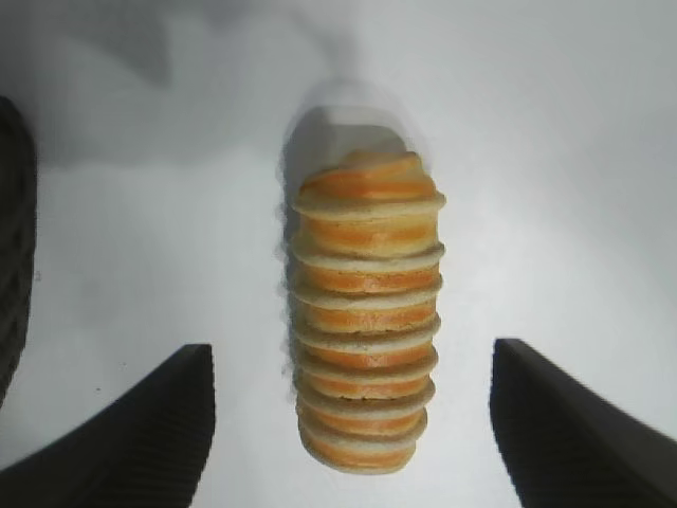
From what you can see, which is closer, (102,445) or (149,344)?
(102,445)

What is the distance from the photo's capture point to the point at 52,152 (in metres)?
0.216

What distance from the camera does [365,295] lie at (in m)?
0.191

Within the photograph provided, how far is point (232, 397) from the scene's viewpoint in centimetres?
24.7

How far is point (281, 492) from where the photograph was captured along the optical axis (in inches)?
10.29

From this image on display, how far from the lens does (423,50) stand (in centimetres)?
21.8

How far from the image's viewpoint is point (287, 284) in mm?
237

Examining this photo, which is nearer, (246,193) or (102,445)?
(102,445)

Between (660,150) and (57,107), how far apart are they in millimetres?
249

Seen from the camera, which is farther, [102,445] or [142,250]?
[142,250]

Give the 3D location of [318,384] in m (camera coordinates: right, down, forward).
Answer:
(-0.009, 0.054, 0.205)

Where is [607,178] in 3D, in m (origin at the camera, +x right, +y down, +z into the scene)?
(0.115, -0.028, 0.237)

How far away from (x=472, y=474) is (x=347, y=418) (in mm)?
107

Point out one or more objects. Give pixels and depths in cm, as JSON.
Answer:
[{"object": "bread", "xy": [364, 311], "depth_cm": 19.3}]

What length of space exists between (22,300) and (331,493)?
0.538ft

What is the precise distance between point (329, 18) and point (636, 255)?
170 millimetres

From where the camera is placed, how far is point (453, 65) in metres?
0.220

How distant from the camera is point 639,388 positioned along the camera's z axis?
0.266 m
